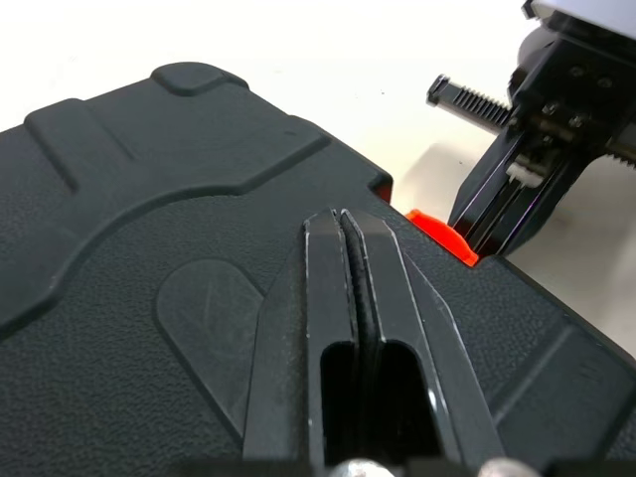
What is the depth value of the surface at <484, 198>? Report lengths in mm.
About 160 millimeters.
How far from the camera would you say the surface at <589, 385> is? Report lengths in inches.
About 3.6 inches.
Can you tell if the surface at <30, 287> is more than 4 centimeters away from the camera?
Yes.
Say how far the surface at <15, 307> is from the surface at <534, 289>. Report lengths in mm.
About 139 millimeters.
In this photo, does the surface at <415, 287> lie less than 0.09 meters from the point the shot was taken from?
Yes.
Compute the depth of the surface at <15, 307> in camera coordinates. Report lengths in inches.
About 3.9 inches.
